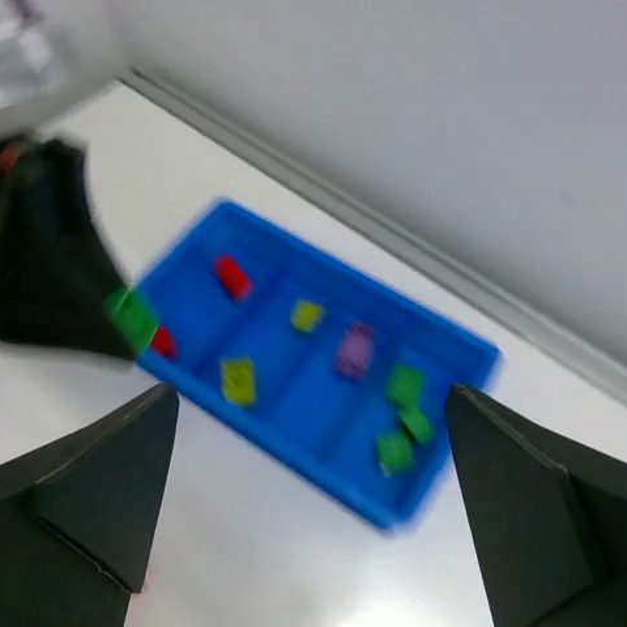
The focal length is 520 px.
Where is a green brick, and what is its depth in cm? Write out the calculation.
Location: (396, 457)
Opposite edges: (390, 434), (400, 472)
Apparent size = √((400 - 390)² + (472 - 434)²) = 39 px
True size ≈ 3.7 cm
Distance = focal length × true size / apparent size = 520 × 3.7 / 39 = 49.3 cm
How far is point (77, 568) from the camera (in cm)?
8.7
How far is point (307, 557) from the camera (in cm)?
47.5
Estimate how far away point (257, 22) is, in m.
0.592
